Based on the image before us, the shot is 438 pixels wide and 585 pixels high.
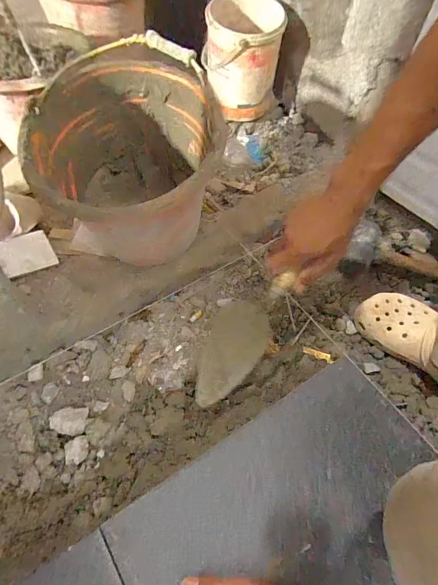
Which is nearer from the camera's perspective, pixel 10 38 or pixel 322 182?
pixel 10 38

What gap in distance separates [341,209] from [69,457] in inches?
19.81

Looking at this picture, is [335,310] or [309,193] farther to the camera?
[309,193]

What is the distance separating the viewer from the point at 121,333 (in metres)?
0.56

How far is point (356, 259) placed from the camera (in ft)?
2.02

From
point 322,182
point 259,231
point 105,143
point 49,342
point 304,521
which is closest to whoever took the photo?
point 304,521

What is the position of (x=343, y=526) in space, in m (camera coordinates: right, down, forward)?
(0.149, 0.281, 0.348)

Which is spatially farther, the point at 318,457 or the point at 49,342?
the point at 49,342

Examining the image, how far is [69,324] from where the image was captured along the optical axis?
51.9 centimetres

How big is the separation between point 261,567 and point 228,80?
0.86 metres

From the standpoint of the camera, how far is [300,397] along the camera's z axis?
44.2cm

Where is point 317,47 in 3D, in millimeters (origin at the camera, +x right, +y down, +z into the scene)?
(209, -507, 750)

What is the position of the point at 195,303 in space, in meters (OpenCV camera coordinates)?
(-0.044, 0.029, 0.601)

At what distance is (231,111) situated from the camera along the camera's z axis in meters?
0.80

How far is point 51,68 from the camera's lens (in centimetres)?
58.1

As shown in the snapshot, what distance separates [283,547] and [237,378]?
209 millimetres

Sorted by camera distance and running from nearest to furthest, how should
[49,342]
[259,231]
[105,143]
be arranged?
1. [49,342]
2. [105,143]
3. [259,231]

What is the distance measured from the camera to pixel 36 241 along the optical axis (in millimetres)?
579

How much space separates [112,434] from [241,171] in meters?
0.62

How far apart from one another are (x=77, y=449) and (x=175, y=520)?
19.3 cm

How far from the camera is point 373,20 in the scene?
63.0 centimetres

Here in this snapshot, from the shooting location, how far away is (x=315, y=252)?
1.387ft

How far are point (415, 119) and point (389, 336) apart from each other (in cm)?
31.7
